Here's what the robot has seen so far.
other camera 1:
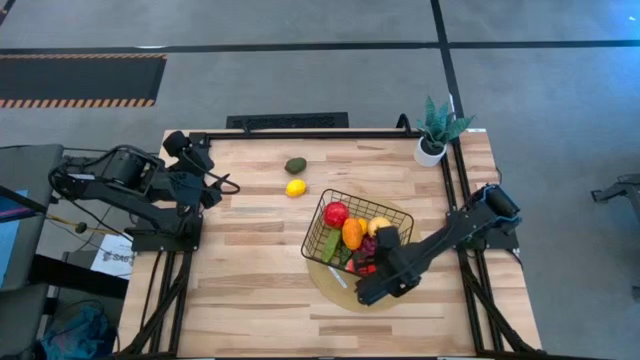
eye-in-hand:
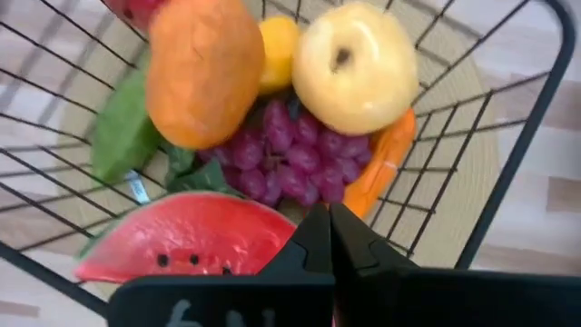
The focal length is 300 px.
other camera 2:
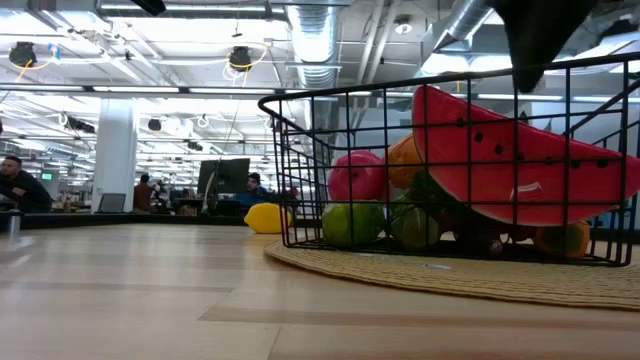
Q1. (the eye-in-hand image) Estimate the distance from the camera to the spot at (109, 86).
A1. 258 mm.

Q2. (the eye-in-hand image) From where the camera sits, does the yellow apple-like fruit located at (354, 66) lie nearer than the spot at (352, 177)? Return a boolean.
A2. True

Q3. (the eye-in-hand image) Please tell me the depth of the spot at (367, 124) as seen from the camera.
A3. 168 mm.

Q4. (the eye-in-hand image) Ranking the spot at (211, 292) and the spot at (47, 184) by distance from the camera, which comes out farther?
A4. The spot at (47, 184).

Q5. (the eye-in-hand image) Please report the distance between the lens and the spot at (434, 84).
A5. 257 mm.

